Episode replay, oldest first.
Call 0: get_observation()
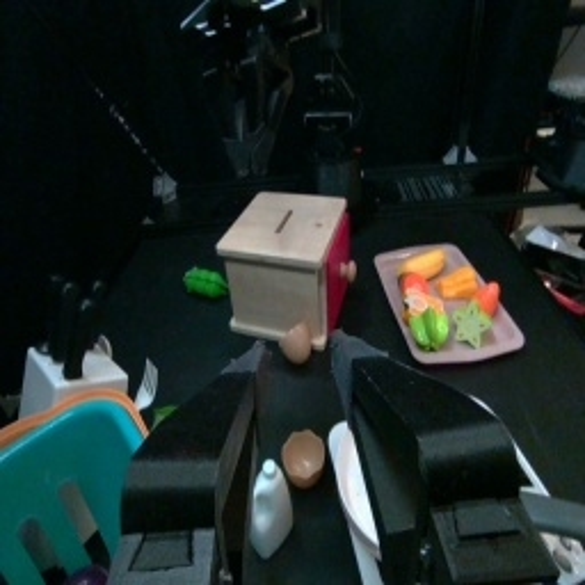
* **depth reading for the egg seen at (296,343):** 46.9 centimeters
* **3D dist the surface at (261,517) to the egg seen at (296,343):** 19.0 centimeters
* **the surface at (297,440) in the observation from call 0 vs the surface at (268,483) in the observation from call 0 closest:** the surface at (268,483) in the observation from call 0
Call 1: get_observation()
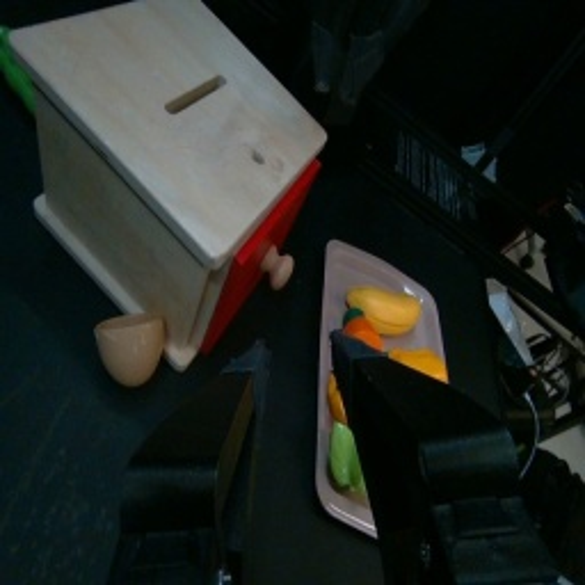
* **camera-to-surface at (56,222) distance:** 27.8 centimeters
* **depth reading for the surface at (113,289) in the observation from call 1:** 27.8 centimeters
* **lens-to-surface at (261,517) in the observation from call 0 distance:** 30.9 centimeters
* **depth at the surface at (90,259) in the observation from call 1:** 27.9 centimeters
